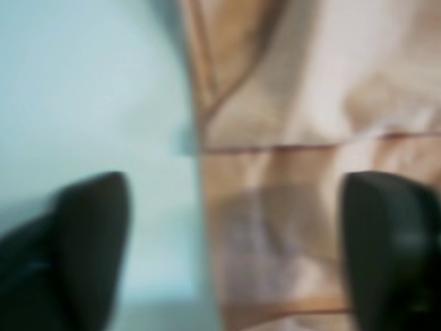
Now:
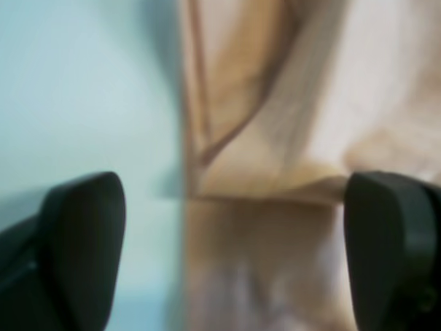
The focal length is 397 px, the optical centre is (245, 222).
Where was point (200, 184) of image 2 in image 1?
[210, 139]
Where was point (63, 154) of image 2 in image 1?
[88, 122]
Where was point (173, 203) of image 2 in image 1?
[189, 160]
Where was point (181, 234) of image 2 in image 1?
[198, 185]
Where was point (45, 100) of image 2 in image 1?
[67, 74]
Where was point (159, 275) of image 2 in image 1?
[183, 224]
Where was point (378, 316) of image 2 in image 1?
on the gripper
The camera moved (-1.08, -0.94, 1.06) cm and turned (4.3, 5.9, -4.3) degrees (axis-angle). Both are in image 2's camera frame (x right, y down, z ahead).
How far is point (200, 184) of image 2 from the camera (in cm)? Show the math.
In image 1: (210, 139)
Lens distortion: small
With the camera's turn undone = (210, 139) rotated by (-4.3, -5.9, 4.3) degrees = (174, 165)
Shift in x = 174 - 200 = -26 px
Pixels from centre = 174 - 245 = -71 px
Depth = (focal length * move right - pixels from centre * move ahead) / shift = (397 * (-1.08) - (-71) * 1.06) / (-26) = (-428.76 - (-75.26)) / (-26) = -353.5 / (-26) = 13.6 cm
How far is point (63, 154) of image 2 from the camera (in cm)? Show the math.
In image 1: (88, 122)
Lens distortion: small
With the camera's turn undone = (88, 122) rotated by (-4.3, -5.9, 4.3) degrees = (49, 136)
Shift in y = 136 - 154 = -18 px
Pixels from centre = 136 - 222 = -86 px
Depth = (focal length * move down - pixels from centre * move ahead) / shift = (397 * (-0.94) - (-86) * 1.06) / (-18) = (-373.18 - (-91.16)) / (-18) = -282.02 / (-18) = 15.7 cm
